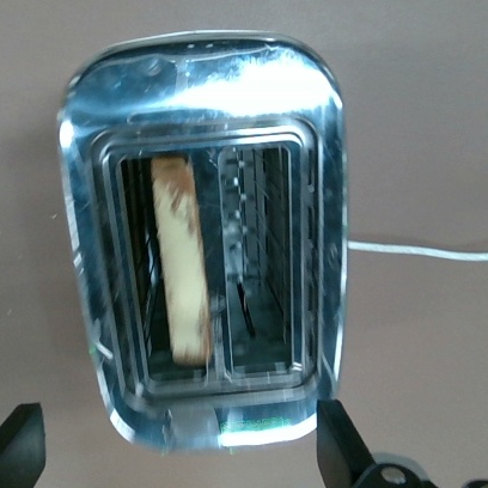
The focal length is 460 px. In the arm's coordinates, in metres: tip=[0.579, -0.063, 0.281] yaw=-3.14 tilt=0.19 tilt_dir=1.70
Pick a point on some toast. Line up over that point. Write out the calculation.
Toast: at (181, 263)
Spot straight below the gripper: (185, 293)
Gap right in the image ≈ -0.002 m
Gap up in the image ≈ 0.018 m
Image right, in the arm's axes = (cos(yaw), sin(yaw)) = (cos(-3.14), sin(-3.14)) = (-1.000, -0.002)
Image up, in the arm's axes = (-sin(yaw), cos(yaw)) = (0.002, -1.000)
Move = gap right × image right + gap up × image up = -0.002 × (-1.000, -0.002) + 0.018 × (0.002, -1.000) = (0.002, -0.018) m
New position = tip + move = (0.579, -0.063) + (0.002, -0.018) = (0.581, -0.081) m
Distance to move = √(0.002² + (-0.018)²) = 0.018 m
Lined up before the move (within 0.02 m)? 0.018 < 0.02, so yes
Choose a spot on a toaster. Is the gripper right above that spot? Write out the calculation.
Toaster: at (195, 85)
Spot straight below the gripper: (185, 293)
Gap right in the image ≈ 0.008 m
Gap up in the image ≈ 0.111 m
Image right, in the arm's axes = (cos(yaw), sin(yaw)) = (cos(-3.14), sin(-3.14)) = (-1.000, -0.002)
Image up, in the arm's axes = (-sin(yaw), cos(yaw)) = (0.002, -1.000)
Move = gap right × image right + gap up × image up = 0.008 × (-1.000, -0.002) + 0.111 × (0.002, -1.000) = (-0.008, -0.111) m
New position = tip + move = (0.579, -0.063) + (-0.008, -0.111) = (0.571, -0.174) m
Distance to move = √((-0.008)² + (-0.111)²) = 0.111 m
Lined up (within 0.02 m)? 0.111 ≥ 0.02, so no
